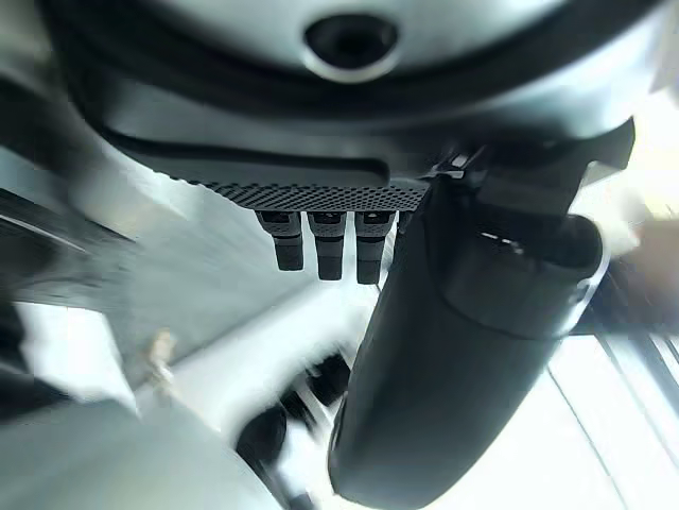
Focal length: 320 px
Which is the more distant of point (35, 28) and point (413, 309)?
point (35, 28)
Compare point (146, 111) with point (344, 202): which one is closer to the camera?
point (146, 111)
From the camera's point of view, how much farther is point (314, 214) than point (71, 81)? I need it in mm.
88
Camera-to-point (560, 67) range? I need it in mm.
39
